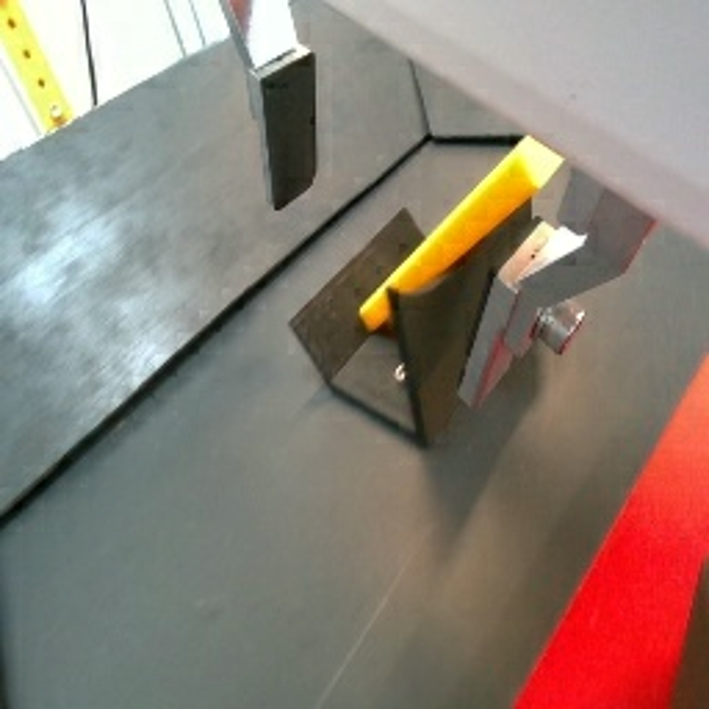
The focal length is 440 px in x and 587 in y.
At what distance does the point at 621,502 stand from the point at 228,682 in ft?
0.58

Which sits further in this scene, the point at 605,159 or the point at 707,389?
the point at 707,389

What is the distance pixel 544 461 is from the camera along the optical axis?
204mm

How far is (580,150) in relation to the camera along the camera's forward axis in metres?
0.07

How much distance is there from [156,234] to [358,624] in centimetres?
31.5

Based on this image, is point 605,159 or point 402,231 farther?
point 402,231

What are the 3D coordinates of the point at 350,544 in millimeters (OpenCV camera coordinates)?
(2, 68, 209)

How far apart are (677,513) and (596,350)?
129mm

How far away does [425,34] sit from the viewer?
78 millimetres

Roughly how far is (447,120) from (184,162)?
287mm

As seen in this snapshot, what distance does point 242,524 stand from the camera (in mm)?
238

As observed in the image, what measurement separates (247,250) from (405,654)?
1.012 feet

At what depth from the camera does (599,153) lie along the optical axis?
0.06 m

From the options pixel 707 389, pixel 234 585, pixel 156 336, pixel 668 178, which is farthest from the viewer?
pixel 156 336

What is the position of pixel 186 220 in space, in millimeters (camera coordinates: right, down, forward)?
(-146, -95, 397)

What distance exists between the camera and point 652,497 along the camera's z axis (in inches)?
4.95

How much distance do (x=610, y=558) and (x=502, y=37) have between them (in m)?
0.11

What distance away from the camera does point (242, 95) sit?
0.45 m

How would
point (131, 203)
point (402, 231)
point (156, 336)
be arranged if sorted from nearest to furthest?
point (402, 231)
point (156, 336)
point (131, 203)

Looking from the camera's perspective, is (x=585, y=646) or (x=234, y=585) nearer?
(x=585, y=646)

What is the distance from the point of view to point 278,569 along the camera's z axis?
0.21m

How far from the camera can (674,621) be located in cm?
10.6

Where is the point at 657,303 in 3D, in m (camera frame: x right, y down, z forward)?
(0.176, -0.023, 0.243)
